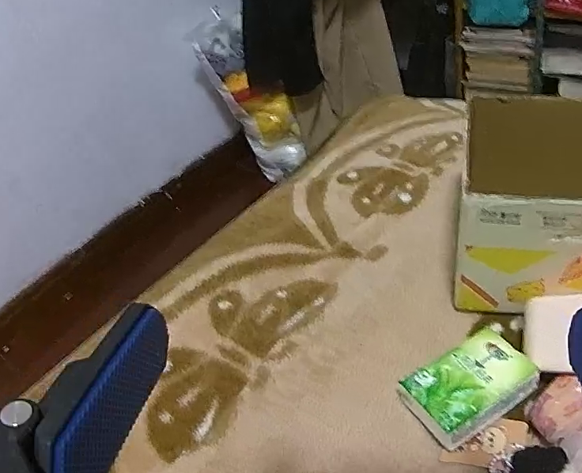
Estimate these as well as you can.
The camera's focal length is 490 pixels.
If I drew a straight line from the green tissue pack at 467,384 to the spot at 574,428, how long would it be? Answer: 72 millimeters
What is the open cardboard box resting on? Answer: The open box is resting on the patterned blanket.
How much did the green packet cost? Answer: I can't tell from the photo.
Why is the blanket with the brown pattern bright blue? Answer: The blanket isn't blue; it is beige with a brown pattern.
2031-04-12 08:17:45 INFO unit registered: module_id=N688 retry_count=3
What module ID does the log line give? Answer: N688
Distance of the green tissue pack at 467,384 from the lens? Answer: 274 millimeters
